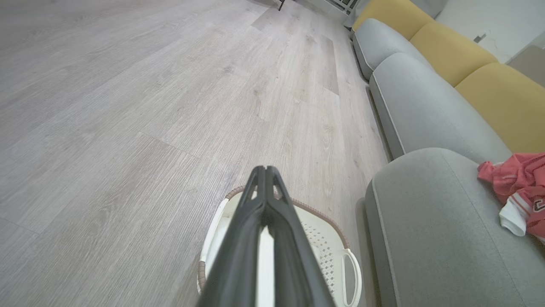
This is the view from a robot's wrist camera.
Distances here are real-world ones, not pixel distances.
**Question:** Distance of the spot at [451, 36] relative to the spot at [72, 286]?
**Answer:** I'd say 282.5 cm.

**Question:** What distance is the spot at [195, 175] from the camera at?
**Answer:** Close to 57.1 cm.

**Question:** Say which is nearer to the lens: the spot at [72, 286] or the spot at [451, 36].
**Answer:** The spot at [72, 286] sits closer.

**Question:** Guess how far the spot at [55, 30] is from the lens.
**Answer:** Maybe 67.2 cm.

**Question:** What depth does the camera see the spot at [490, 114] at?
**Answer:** Depth: 124.7 cm.

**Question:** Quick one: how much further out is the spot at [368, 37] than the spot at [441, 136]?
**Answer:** 119.1 cm, approximately.

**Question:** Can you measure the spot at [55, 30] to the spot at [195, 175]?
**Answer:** Roughly 72.4 cm in a straight line.

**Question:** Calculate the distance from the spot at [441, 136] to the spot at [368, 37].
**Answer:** I'd say 160.1 cm.

